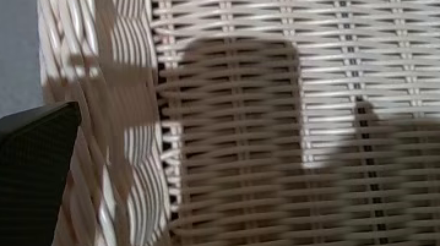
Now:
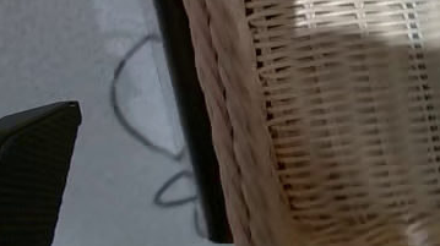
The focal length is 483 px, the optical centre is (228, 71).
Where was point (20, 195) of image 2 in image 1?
on the gripper
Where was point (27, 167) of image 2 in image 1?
on the gripper
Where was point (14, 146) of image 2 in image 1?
on the gripper
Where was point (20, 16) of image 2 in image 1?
out of view
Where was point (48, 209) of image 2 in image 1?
on the gripper
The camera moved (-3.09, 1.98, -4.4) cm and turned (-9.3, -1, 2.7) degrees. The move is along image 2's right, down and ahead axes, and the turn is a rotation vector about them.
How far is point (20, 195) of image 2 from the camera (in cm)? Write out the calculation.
In image 1: it moves with the camera, so can't triangulate
Depth by eye ≈ 8.5 cm
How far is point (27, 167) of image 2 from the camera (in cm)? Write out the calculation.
In image 1: it moves with the camera, so can't triangulate
Depth by eye ≈ 8.8 cm
